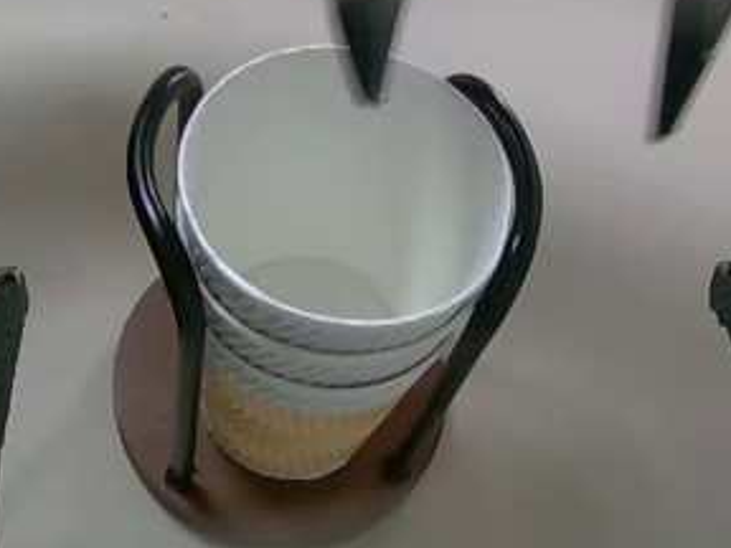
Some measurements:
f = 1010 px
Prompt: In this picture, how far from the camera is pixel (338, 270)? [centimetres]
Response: 27.1 centimetres

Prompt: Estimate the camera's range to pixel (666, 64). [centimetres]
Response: 16.6 centimetres

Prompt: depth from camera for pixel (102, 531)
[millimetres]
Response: 279 millimetres

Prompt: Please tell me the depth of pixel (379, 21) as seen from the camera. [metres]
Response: 0.184 metres

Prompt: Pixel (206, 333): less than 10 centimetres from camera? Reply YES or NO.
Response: NO

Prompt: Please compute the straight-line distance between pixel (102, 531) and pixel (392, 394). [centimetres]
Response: 10.2 centimetres

